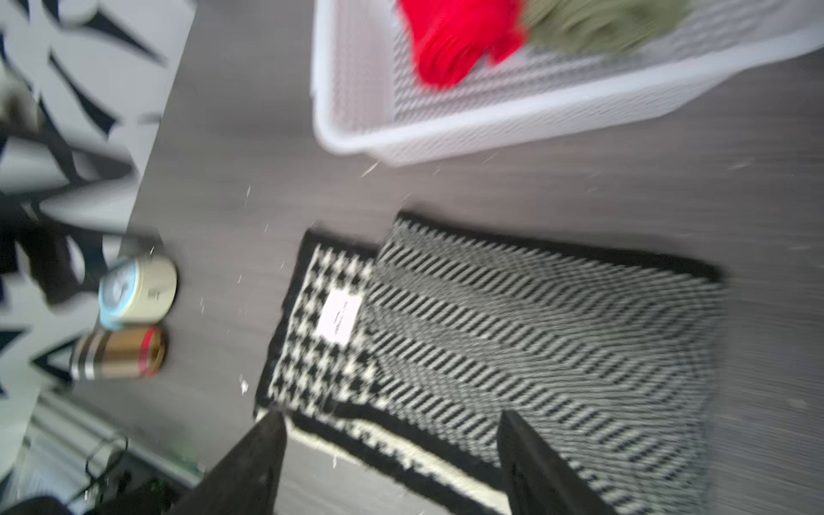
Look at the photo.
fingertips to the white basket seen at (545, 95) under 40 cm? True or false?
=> True.
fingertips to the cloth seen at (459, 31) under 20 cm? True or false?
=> False.
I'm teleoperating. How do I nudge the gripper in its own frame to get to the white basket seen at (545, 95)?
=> 9.7 cm to the right, 9.3 cm up, 16.3 cm forward.
